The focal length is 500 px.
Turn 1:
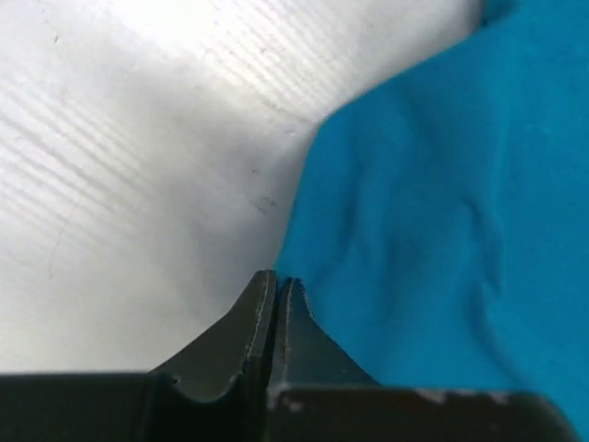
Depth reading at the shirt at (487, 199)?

19.4 centimeters

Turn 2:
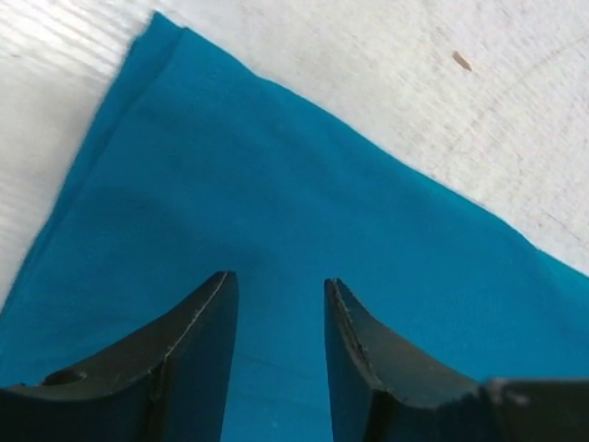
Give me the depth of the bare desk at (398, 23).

20.3 centimeters

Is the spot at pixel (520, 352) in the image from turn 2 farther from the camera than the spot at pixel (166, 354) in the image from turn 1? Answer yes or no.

yes

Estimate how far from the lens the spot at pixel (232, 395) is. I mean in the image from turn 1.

6.3 centimeters

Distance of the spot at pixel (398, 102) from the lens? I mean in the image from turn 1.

18.0 centimeters

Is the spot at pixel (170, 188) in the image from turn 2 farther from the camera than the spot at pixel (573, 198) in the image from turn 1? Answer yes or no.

no

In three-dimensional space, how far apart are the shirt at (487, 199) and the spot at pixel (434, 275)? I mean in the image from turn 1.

3.6 centimeters

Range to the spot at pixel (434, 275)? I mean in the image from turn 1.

19.8 centimeters

